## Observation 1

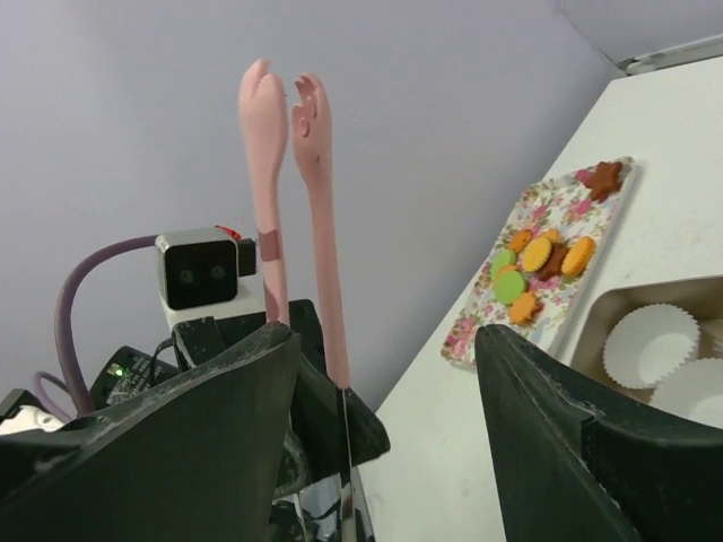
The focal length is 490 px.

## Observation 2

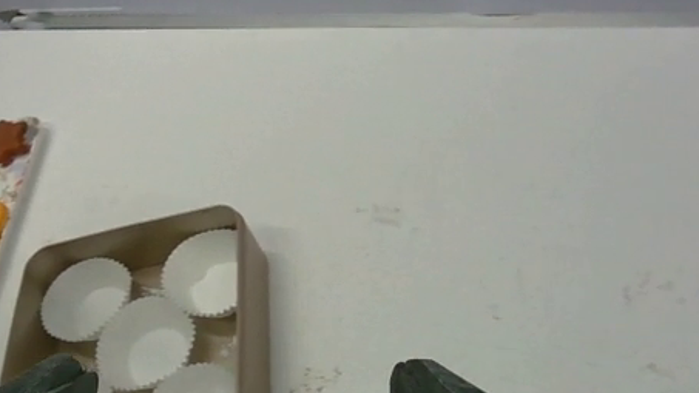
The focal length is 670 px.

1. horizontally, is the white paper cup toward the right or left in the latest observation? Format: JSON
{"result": "left"}
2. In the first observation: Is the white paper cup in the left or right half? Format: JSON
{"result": "right"}
